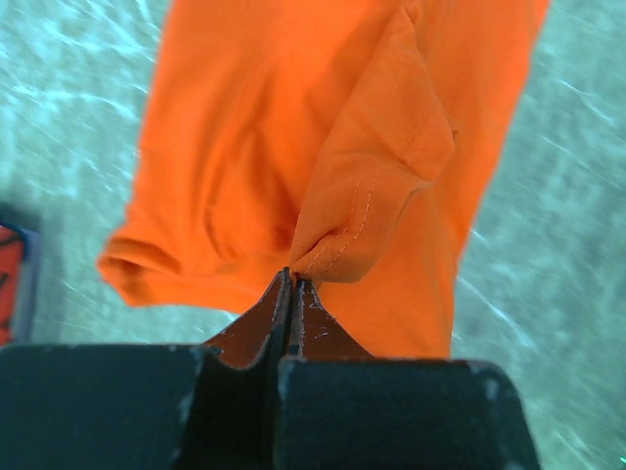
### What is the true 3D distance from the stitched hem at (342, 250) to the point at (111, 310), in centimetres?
22.8 cm.

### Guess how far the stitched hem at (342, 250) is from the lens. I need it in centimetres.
14.9 cm.

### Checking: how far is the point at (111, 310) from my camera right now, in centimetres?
29.4 cm.

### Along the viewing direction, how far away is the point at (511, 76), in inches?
8.9 in.

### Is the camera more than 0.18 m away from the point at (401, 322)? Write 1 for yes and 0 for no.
1

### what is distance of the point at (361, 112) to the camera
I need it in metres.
0.201 m.

